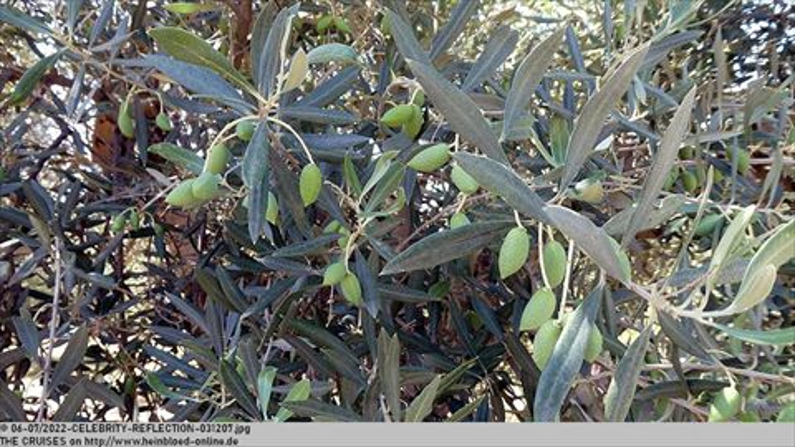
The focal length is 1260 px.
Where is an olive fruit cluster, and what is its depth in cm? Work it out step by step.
Location: (554, 336)
Endpoints: (534, 341), (603, 341)
Span in the image = 603 - 534 = 69 px
True span ≈ 2.5 cm
Depth = focal length · true span / span in the image = 1260 · 2.5 / 69 = 45.7 cm
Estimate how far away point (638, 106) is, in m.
0.702
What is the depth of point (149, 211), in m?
0.789
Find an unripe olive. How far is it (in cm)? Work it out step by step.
Location: (514, 252)
Endpoints: (504, 278), (522, 227)
Span in the image = √((522 - 504)² + (278 - 227)²) = 54 px
True span ≈ 2.0 cm
Depth = focal length · true span / span in the image = 1260 · 2.0 / 54 = 46.7 cm
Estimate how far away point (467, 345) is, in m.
0.658
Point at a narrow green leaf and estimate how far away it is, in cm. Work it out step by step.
Location: (661, 166)
Endpoints: (625, 245), (694, 88)
Span in the image = √((694 - 625)² + (245 - 88)²) = 171 px
True span ≈ 6.1 cm
Depth = focal length · true span / span in the image = 1260 · 6.1 / 171 = 44.9 cm
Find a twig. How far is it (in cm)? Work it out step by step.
Location: (52, 331)
Endpoints: (40, 421), (60, 239)
Span in the image = √((60 - 40)² + (421 - 239)²) = 183 px
True span ≈ 9.2 cm
Depth = focal length · true span / span in the image = 1260 · 9.2 / 183 = 63.3 cm
